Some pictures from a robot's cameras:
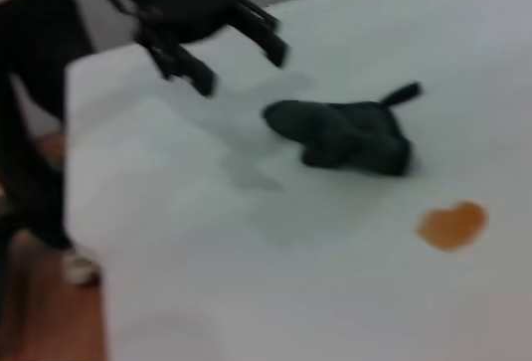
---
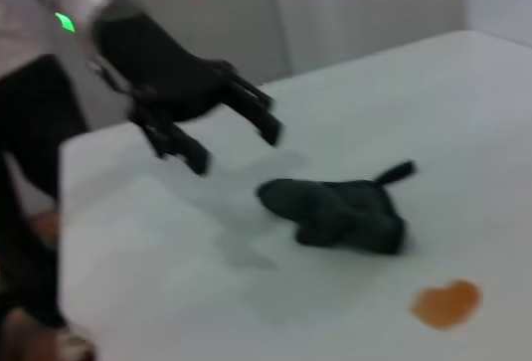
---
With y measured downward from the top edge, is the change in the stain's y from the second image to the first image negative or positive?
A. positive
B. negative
B. negative
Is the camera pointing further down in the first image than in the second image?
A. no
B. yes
B. yes
